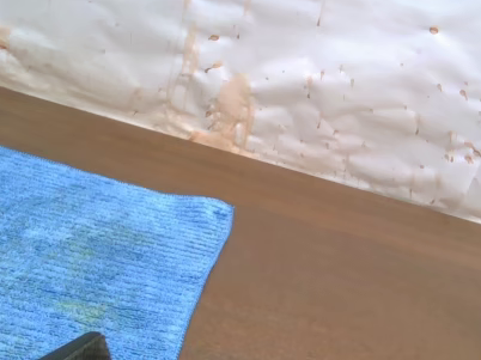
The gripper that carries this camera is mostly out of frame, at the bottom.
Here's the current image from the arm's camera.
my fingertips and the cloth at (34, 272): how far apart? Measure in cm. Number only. 29.1
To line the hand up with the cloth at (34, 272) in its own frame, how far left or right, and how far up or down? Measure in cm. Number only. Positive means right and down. -21.4, 10.4
